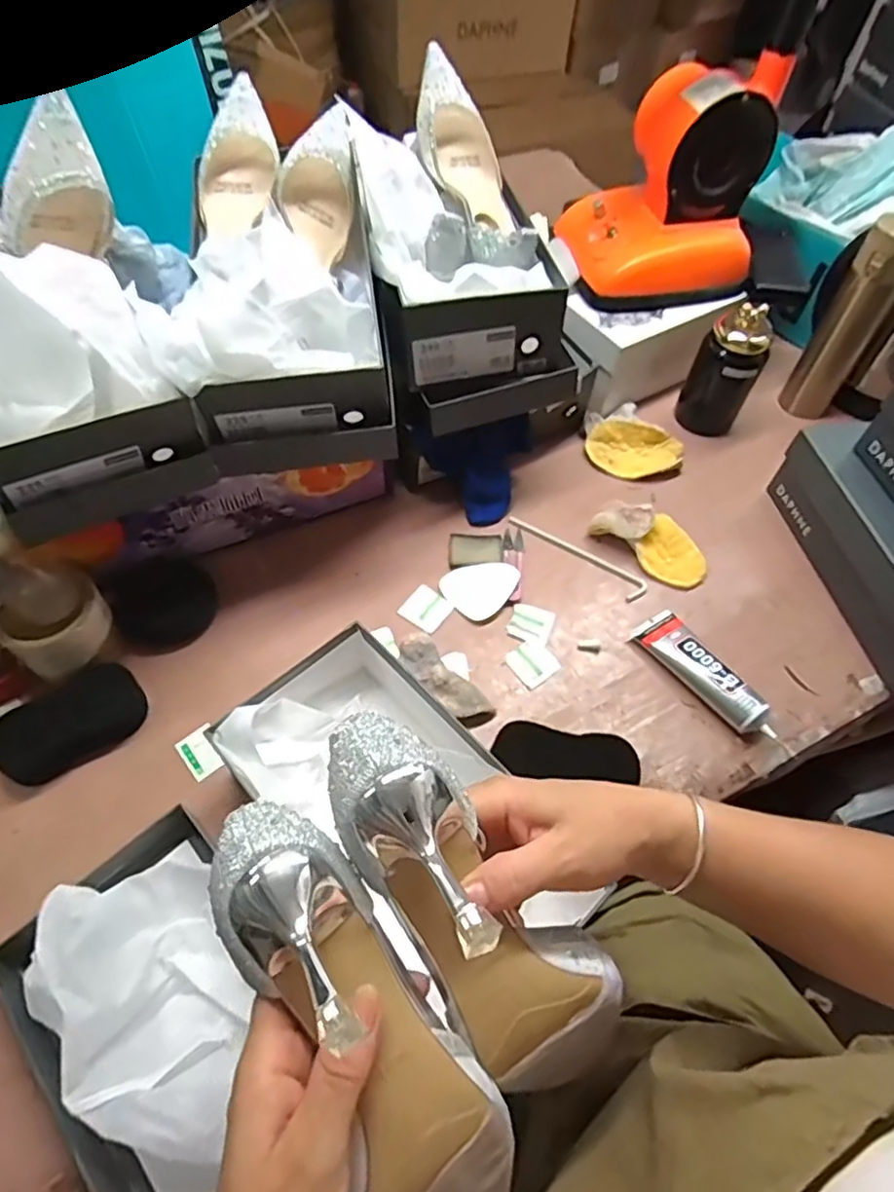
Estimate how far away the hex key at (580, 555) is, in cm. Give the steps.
Edge pixels: (511, 515), (640, 598)
Real span ≈ 17.4 cm
Apparent span = sqrt((640 - 511)^2 + (598 - 515)^2) = 153 px
Focal length ≈ 630 px
Distance = focal length * real span / apparent span = 630 * 17.4 / 153 = 71.6 cm
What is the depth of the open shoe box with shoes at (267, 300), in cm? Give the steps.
Edge pixels: (240, 74), (306, 466)
Real span ≈ 35.4 cm
Apparent span = sqrt((306 - 240)^2 + (466 - 74)^2) = 398 px
Distance = focal length * real span / apparent span = 630 * 35.4 / 398 = 56.0 cm
